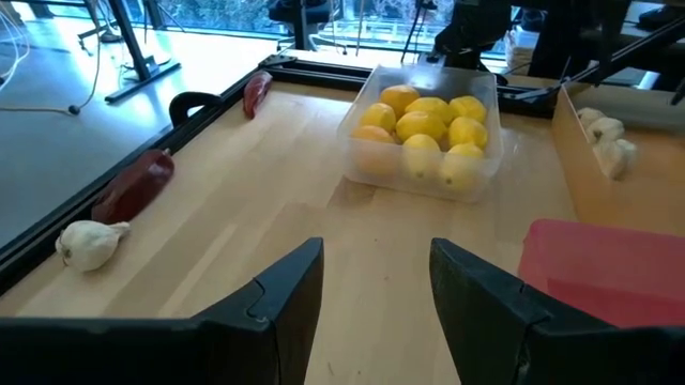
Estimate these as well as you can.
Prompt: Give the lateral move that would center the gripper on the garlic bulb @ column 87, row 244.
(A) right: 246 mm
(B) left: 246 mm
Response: (B) left: 246 mm

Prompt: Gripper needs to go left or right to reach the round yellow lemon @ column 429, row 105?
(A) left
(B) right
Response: (B) right

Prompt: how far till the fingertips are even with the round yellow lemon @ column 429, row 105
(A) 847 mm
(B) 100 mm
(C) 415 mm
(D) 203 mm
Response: (C) 415 mm

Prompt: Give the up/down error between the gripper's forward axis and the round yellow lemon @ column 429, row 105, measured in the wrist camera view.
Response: up: 8 mm

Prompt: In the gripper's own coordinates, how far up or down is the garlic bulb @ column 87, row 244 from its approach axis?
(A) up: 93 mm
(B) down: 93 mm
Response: (B) down: 93 mm

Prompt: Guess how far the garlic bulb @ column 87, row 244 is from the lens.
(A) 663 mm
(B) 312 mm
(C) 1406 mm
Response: (B) 312 mm

